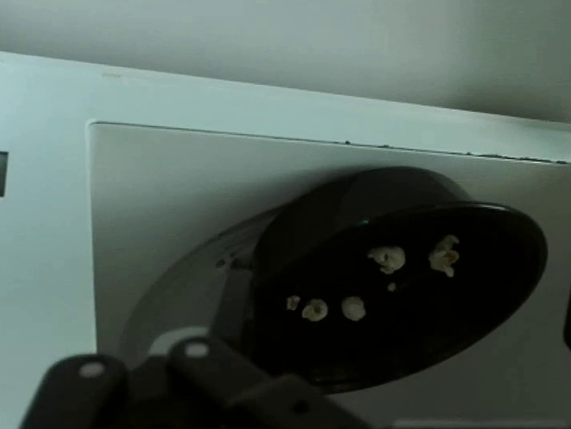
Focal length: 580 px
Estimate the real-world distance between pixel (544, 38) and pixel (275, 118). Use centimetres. Approx. 17.0cm
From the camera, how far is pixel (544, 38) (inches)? Approx. 13.2in
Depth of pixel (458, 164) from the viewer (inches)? Approx. 12.5in
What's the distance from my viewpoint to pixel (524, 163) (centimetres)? Approx. 33.3cm
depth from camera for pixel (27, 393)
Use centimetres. Approx. 15.5cm
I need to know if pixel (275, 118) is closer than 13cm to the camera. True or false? False
